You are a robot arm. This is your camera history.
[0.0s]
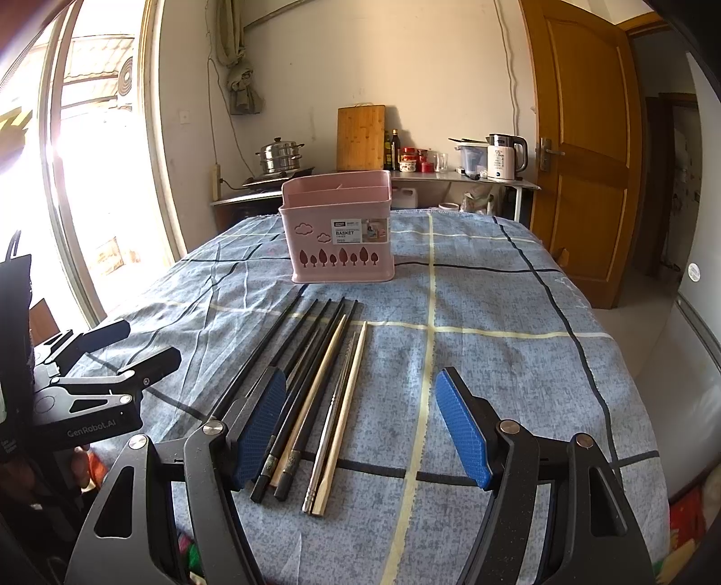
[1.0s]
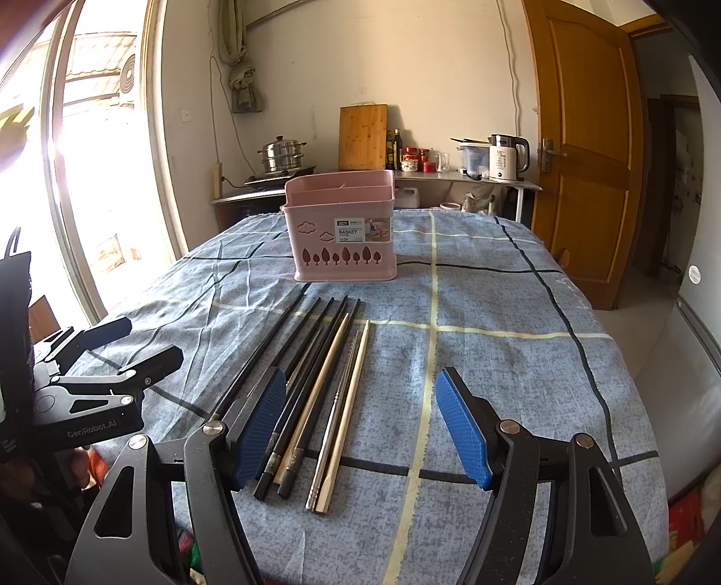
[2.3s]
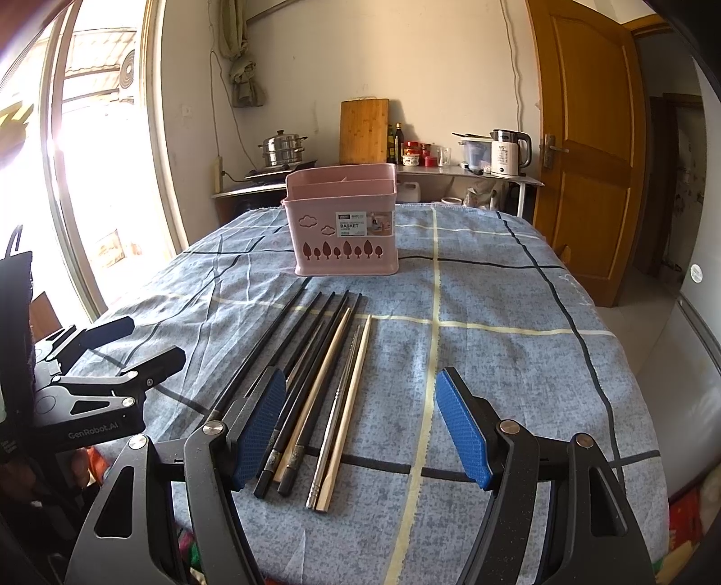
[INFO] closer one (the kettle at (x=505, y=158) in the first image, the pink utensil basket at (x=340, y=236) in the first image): pink utensil basket
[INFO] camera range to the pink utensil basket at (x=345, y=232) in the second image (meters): 0.35
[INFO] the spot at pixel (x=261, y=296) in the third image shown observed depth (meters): 0.34
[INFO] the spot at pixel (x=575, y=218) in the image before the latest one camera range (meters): 1.14
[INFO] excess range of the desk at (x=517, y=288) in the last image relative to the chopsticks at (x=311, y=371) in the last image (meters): 0.08
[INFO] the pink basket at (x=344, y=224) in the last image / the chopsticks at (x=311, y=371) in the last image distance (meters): 0.20
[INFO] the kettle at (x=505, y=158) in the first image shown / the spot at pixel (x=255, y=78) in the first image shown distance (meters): 1.75
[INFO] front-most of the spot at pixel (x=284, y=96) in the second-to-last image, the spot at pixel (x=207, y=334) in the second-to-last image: spot at pixel (x=207, y=334) in the second-to-last image
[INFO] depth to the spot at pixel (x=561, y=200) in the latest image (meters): 1.12
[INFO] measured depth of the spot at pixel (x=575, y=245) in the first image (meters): 1.22
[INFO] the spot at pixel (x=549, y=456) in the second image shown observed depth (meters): 0.06
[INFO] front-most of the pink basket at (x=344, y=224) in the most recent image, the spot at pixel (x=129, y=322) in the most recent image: spot at pixel (x=129, y=322) in the most recent image
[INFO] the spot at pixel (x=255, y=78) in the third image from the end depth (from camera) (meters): 1.41
